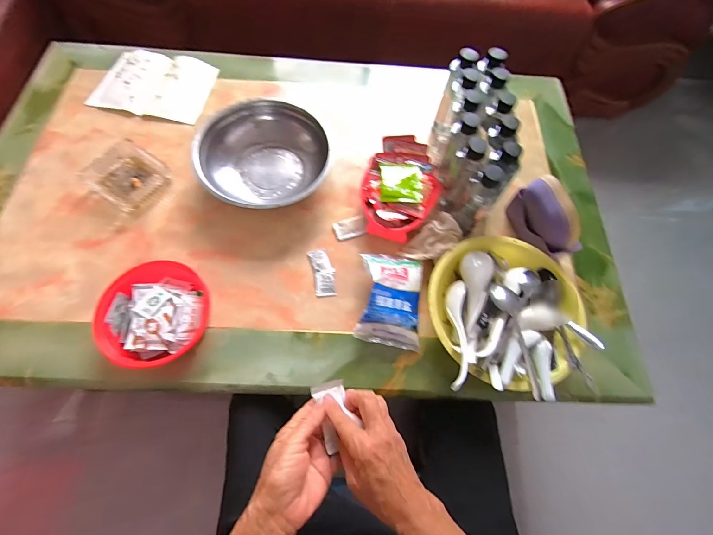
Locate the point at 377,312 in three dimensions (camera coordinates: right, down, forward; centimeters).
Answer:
(3.4, 7.4, 54.6)

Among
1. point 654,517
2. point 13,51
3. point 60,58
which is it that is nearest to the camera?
point 60,58

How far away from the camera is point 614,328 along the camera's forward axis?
1.958 feet

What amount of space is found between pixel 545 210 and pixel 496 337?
0.792 feet

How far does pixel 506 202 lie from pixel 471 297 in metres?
0.24

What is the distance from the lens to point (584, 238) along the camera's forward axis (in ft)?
2.27

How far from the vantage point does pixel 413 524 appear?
0.30m

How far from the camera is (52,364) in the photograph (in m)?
0.54

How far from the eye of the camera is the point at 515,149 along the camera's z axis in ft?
1.75

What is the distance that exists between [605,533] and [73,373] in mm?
1502

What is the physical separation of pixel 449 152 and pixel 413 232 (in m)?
0.16

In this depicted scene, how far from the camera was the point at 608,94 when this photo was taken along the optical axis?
128.9 centimetres

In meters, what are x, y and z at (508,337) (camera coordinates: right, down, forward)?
(0.236, 0.109, 0.520)

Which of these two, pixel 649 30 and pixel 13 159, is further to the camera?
pixel 649 30

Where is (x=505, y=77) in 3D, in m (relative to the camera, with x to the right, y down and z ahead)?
(0.262, -0.334, 0.588)

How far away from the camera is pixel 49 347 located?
0.54 metres

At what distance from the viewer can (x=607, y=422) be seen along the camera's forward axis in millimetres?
963

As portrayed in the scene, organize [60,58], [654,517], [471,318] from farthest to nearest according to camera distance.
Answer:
[654,517], [60,58], [471,318]

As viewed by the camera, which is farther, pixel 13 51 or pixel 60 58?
pixel 13 51

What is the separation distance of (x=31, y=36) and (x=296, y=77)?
1.00m

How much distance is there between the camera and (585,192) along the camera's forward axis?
0.70 metres

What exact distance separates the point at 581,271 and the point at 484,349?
0.33 metres

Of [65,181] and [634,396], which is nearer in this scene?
[634,396]
